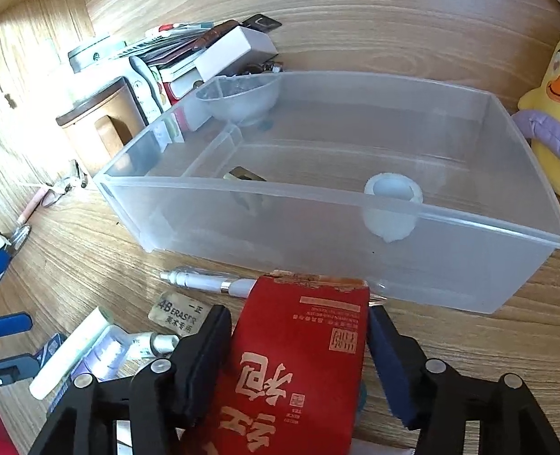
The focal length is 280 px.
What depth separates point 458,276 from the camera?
4.29 inches

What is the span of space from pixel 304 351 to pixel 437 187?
0.174 meters

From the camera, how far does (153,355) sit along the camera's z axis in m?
0.132

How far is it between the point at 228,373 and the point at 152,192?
10.0 centimetres

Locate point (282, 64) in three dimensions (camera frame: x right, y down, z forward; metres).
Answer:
(0.000, -0.192, 0.288)

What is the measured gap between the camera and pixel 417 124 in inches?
8.15

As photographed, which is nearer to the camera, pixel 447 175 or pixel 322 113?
pixel 447 175

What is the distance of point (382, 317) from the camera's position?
10.2cm

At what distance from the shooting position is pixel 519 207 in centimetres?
11.1

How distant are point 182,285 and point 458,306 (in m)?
0.171

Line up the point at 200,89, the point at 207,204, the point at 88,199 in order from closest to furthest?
the point at 207,204 → the point at 200,89 → the point at 88,199

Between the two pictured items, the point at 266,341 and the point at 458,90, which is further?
the point at 458,90

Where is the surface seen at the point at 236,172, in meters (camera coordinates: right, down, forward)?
(-0.032, -0.041, 0.203)

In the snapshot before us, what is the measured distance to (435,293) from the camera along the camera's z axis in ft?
0.417

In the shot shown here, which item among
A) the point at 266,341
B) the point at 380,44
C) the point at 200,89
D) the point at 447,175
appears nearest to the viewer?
the point at 266,341

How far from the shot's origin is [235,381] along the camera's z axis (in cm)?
8.7

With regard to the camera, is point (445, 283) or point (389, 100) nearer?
point (445, 283)

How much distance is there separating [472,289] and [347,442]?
97mm

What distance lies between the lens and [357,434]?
10.0 centimetres

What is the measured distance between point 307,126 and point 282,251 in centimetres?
15.5

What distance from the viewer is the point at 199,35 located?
0.267 metres

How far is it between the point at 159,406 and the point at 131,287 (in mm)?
154

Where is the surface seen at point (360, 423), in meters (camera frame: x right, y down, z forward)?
(0.037, 0.092, 0.104)
